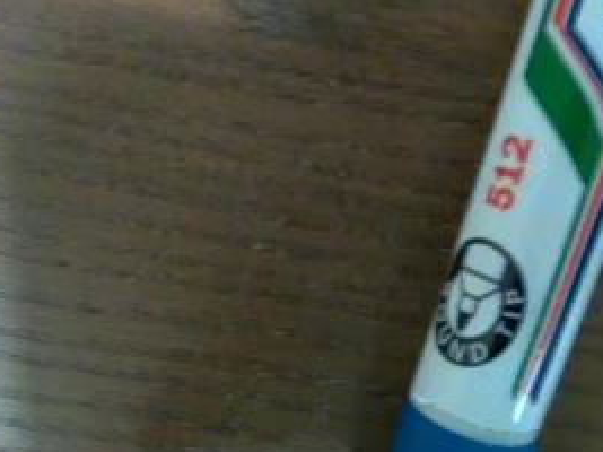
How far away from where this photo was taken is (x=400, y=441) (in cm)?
8.0

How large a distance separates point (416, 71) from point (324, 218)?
0.064 feet

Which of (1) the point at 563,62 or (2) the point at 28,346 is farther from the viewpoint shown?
(2) the point at 28,346

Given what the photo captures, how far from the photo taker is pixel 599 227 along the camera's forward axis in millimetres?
71

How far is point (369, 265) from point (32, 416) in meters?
0.046

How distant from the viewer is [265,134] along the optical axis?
0.085m

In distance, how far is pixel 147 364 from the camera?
0.296ft

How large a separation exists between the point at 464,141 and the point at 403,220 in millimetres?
11

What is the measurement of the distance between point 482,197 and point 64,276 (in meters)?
0.050

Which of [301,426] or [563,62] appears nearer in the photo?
[563,62]

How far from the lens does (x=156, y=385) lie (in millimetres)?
91

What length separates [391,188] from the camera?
0.085m

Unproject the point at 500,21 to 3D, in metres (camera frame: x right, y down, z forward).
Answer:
(0.022, -0.022, 0.082)

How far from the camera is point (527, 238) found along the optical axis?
0.072 meters

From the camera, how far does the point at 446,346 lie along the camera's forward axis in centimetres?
7.5

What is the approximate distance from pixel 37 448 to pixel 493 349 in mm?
59

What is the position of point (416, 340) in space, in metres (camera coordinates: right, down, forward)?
(0.014, 0.014, 0.088)

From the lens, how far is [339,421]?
0.296ft

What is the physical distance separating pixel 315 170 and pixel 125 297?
1.08 inches

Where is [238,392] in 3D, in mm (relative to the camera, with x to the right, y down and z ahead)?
(-8, 21, 90)
